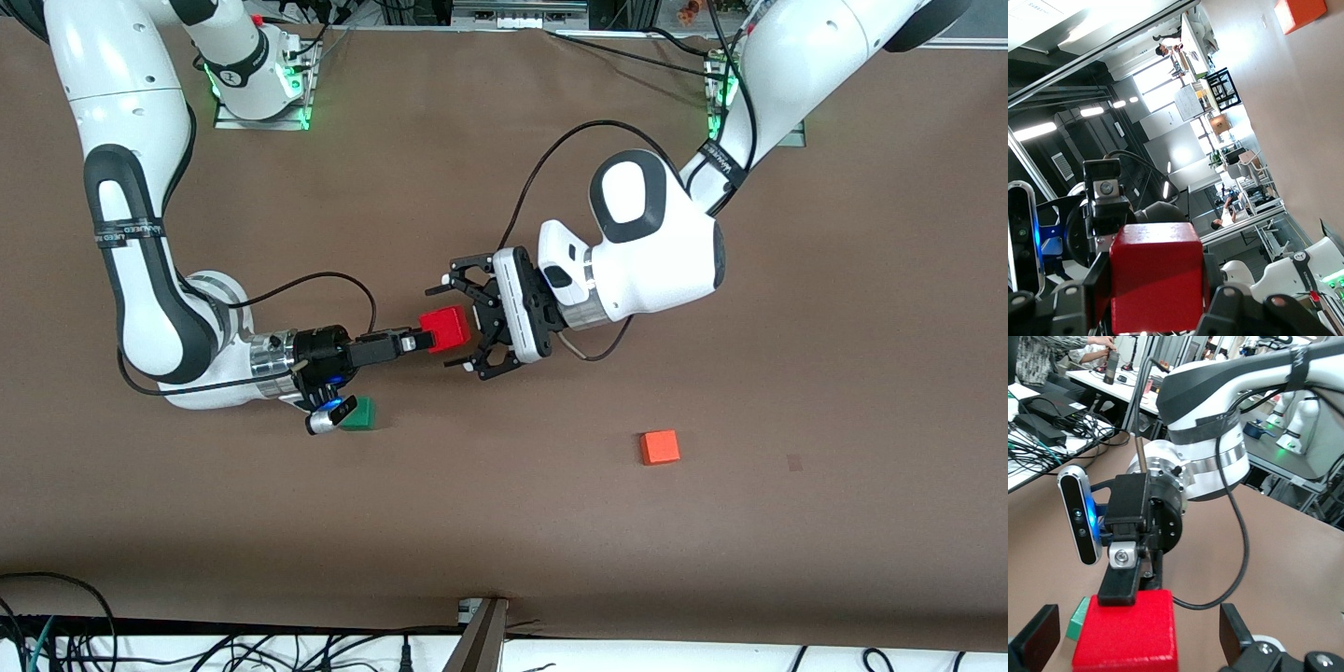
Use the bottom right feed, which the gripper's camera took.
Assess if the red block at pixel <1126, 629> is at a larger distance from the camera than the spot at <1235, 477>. no
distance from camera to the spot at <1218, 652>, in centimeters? ~53.5 cm
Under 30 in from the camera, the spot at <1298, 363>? yes
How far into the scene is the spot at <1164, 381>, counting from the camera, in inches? ~15.2 in
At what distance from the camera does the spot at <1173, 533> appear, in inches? ~13.2 in
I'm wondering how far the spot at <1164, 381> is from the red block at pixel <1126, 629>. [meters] ~0.339 m
